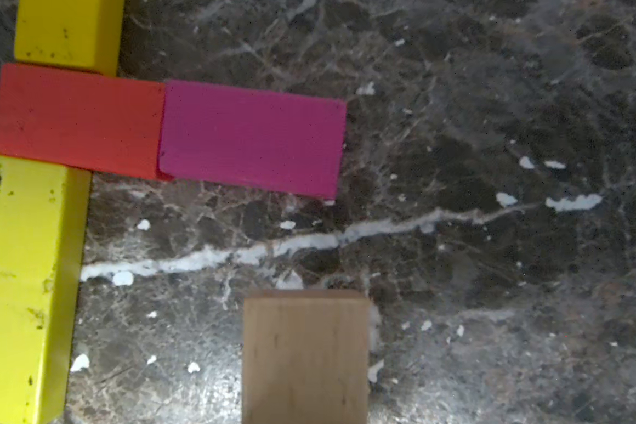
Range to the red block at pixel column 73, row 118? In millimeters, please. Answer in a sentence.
Relative to the camera, the red block at pixel column 73, row 118 sits at a depth of 125 millimeters.
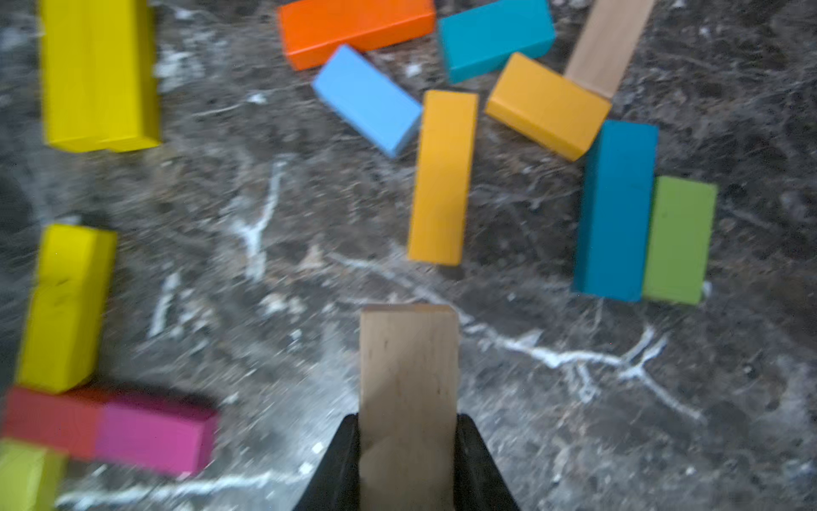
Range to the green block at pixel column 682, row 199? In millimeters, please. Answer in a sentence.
Relative to the camera, the green block at pixel column 682, row 199 sits at a depth of 153 millimeters.
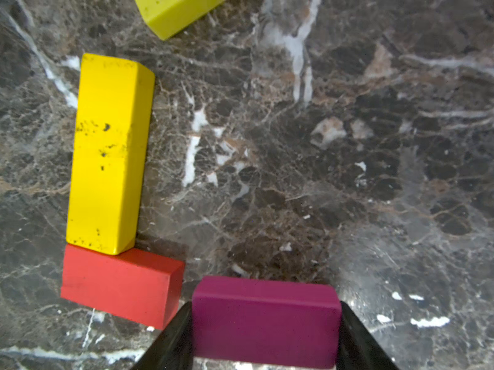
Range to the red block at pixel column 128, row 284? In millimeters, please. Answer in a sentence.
Relative to the camera, the red block at pixel column 128, row 284 sits at a depth of 106 millimeters.
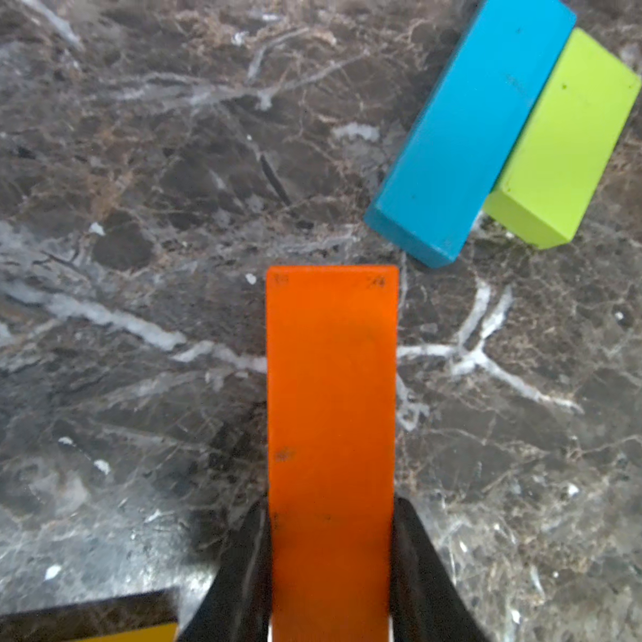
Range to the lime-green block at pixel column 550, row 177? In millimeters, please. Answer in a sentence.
Relative to the camera, the lime-green block at pixel column 550, row 177 sits at a depth of 116 millimeters.
